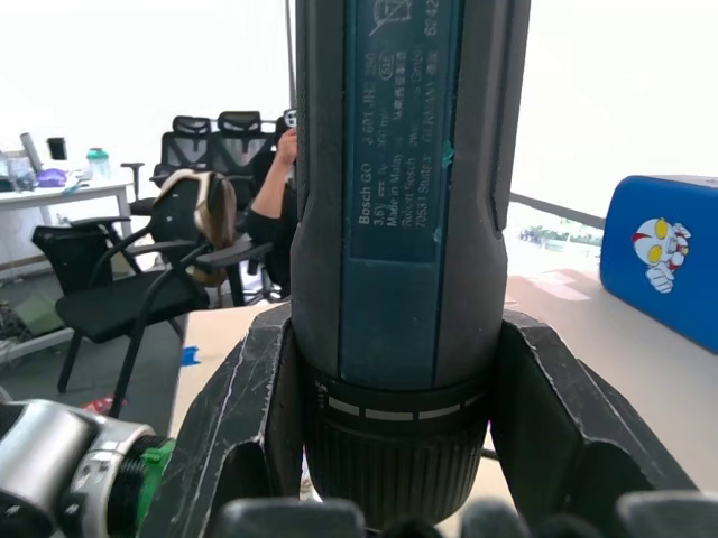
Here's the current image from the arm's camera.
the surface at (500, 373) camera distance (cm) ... 7.9
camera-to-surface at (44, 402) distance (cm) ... 24.1
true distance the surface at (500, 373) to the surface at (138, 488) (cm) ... 22.6
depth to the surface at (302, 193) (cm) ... 7.1
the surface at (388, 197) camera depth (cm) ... 6.4
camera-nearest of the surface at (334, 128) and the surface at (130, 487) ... surface at (334, 128)
